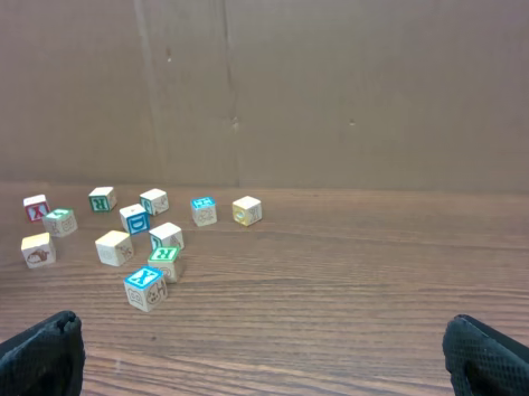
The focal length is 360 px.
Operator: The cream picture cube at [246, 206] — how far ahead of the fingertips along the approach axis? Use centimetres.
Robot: 39.2 cm
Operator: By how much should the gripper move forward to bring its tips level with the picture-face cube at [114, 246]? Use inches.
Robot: 11.7 in
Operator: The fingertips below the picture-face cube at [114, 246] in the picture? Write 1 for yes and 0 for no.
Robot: 1
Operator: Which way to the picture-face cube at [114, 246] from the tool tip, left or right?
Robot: left
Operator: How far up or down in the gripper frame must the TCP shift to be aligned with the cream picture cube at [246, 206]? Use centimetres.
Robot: 15.1 cm down
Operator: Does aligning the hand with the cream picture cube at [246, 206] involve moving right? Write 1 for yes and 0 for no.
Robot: 0
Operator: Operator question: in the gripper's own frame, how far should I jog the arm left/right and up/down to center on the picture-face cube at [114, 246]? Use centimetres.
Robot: 19.0 cm left / 16.0 cm down
